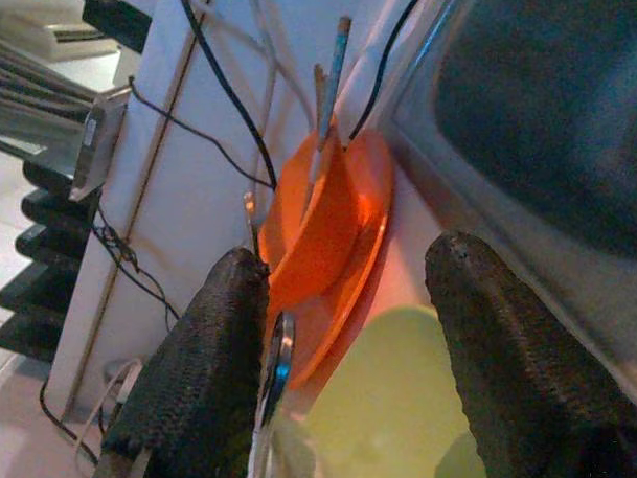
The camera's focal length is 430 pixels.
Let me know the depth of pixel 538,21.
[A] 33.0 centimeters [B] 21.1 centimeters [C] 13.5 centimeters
A
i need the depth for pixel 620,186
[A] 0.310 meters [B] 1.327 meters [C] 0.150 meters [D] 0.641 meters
A
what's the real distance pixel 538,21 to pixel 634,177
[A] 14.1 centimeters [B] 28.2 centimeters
A
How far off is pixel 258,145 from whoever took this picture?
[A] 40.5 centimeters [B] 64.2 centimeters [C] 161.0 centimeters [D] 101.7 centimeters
A
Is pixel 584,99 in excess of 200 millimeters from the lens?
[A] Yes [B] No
A
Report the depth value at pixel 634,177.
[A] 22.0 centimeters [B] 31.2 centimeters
B
